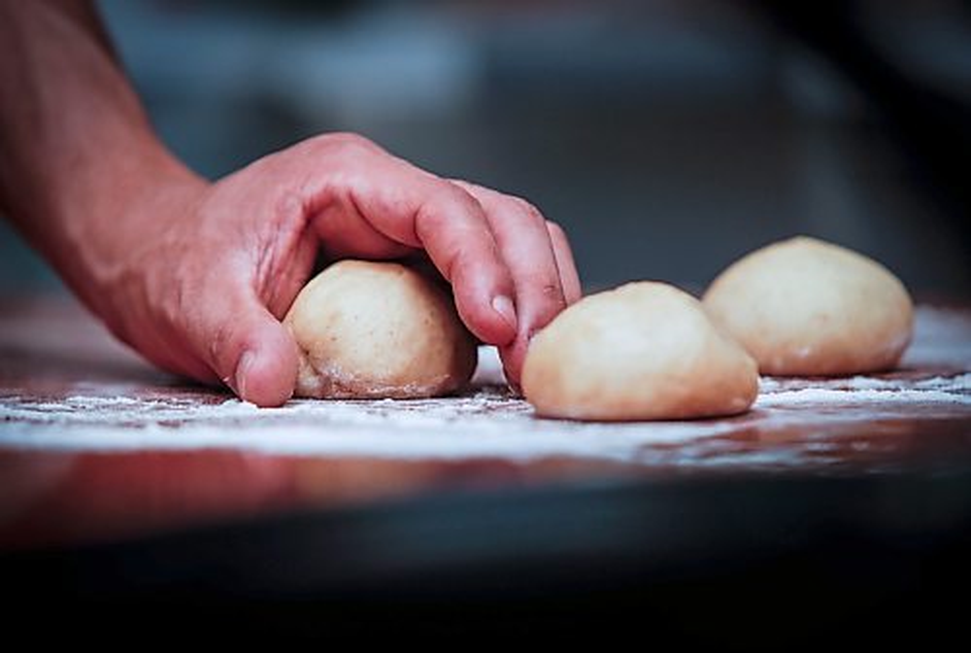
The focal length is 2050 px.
Prompt: What distance separates the smooth dough ball near [637, 360] from the camera? Answer in a sentence.
Response: Looking through the camera, the smooth dough ball near [637, 360] is about 65.3 cm away.

Prompt: distance from camera to the surface at [66, 22]? Answer in a sentence.
Response: The surface at [66, 22] is at a depth of 90.2 cm.

Prompt: Depth of the surface at [698, 527] from the viewer? Answer in a sentence.
Response: The z-distance from the camera to the surface at [698, 527] is 51.2 cm.

Prompt: I want to know how far the surface at [888, 517] is from the camera. Answer in a sentence.
Response: From where the picture was taken, the surface at [888, 517] is about 52.1 cm away.

Prompt: Depth of the surface at [329, 257] from the viewer? Answer in a sentence.
Response: The surface at [329, 257] sits 77.1 cm from the camera.

Prompt: what's the real distance the smooth dough ball near [637, 360] to the surface at [329, 257]
Answer in a sentence.
Response: The Euclidean distance from the smooth dough ball near [637, 360] to the surface at [329, 257] measures 16.3 cm.

